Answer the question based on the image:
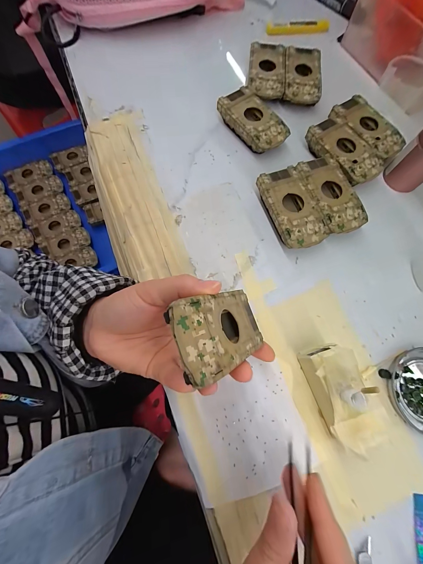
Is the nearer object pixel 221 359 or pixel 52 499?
pixel 221 359

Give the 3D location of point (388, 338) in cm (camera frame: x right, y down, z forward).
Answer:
(18.4, 5.9, 24.6)

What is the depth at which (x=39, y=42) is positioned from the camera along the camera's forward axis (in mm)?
466

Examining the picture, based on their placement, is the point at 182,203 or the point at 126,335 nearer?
the point at 126,335

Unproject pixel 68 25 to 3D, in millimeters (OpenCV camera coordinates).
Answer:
(-229, -410, 377)

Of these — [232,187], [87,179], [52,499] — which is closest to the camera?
[52,499]

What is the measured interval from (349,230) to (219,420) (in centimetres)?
23.9

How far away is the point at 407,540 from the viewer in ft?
0.646

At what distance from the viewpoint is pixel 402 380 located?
233 mm

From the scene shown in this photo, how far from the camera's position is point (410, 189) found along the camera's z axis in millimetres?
299

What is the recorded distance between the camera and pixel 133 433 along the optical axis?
32.0 centimetres

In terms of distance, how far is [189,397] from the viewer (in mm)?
223

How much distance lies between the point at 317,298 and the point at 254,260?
3.16 inches

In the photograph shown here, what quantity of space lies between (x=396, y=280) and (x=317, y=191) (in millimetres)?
134

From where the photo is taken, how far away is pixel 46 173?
0.550m

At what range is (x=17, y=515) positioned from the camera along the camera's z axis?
155mm

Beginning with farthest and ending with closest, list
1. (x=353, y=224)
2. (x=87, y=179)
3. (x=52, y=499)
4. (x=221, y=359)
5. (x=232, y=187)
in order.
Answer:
(x=87, y=179) → (x=232, y=187) → (x=353, y=224) → (x=52, y=499) → (x=221, y=359)

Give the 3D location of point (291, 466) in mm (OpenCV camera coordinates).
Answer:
(57, 131, 167)

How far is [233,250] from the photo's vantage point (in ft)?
0.888

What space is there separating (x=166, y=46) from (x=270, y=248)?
46.2cm

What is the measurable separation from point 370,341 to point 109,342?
253mm

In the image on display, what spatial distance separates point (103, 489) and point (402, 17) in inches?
26.70

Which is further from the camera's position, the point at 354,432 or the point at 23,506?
the point at 354,432
